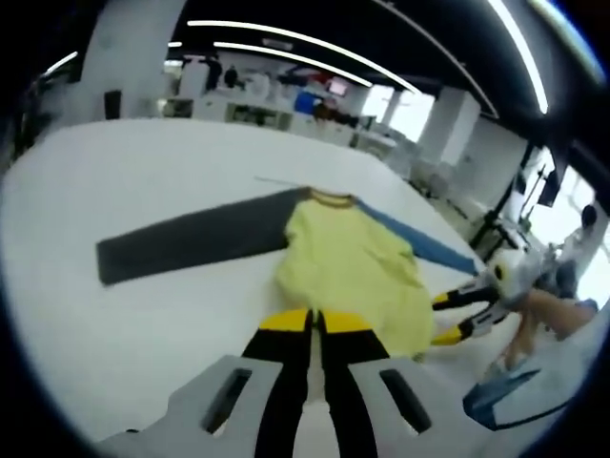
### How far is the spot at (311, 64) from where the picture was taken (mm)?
4574 mm

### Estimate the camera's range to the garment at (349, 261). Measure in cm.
33 cm

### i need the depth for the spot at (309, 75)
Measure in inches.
188 in

